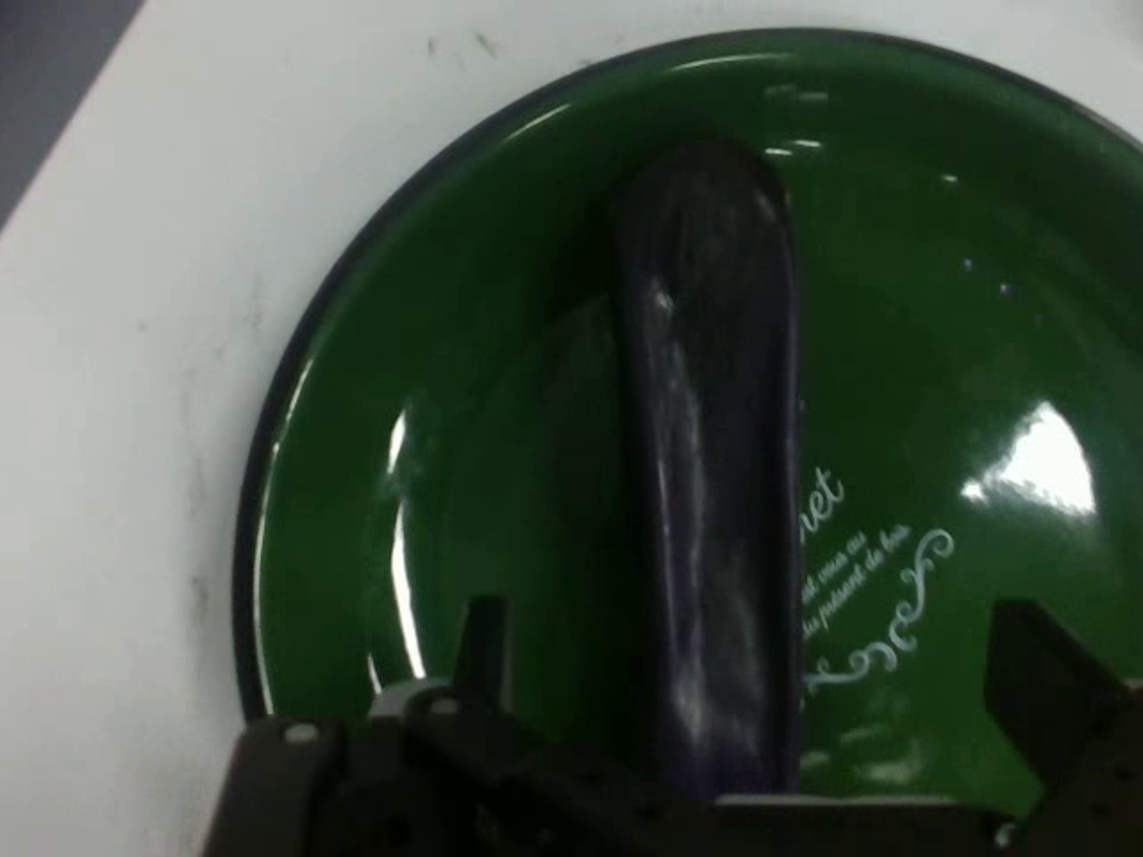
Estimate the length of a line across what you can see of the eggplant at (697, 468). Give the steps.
Real size ≈ 3.1 cm
Edge pixels: (638, 473), (795, 460)
Size in pixels = √((795 - 638)² + (473 - 460)²) = 158 px
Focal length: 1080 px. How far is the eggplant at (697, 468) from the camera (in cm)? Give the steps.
Depth = focal length × real size / size in pixels = 1080 × 3.1 / 158 = 21.2 cm
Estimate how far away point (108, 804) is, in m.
0.24
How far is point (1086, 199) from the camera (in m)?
0.24
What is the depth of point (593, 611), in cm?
24.0
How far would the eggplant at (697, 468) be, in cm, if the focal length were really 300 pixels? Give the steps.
Depth = focal length × real size / size in pixels = 300 × 3.1 / 158 = 5.9 cm
